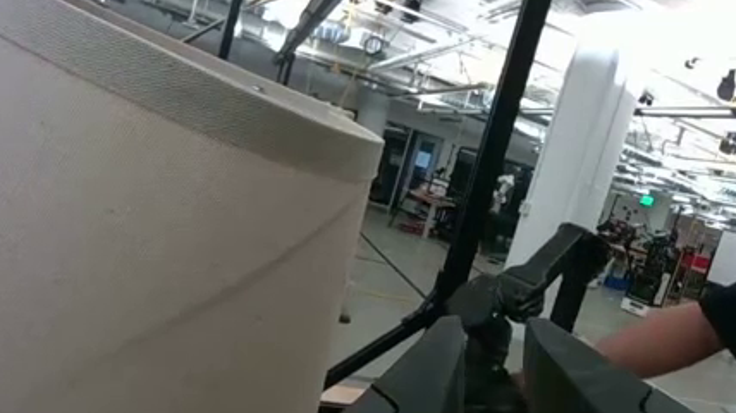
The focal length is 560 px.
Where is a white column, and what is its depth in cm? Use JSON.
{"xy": [588, 154], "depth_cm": 349.8}
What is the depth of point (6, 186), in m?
0.14
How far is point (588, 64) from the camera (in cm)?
350.4
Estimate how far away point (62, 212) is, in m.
0.14
